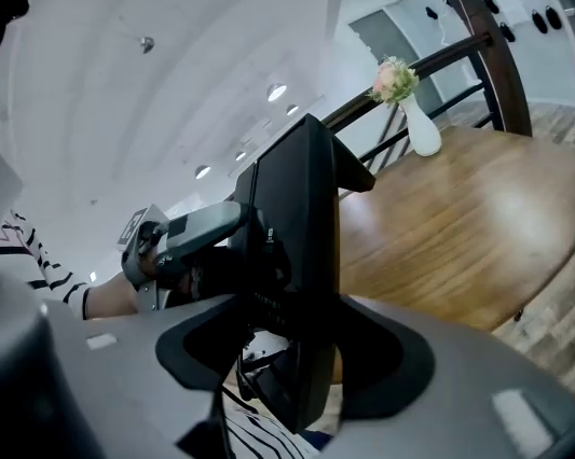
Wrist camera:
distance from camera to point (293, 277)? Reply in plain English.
Close to 10.1 cm.
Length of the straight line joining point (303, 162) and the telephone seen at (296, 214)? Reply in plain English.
My estimate is 3.8 cm.
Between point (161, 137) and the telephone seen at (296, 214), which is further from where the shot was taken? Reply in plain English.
That's point (161, 137).
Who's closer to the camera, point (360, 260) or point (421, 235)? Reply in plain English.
Going with point (421, 235).
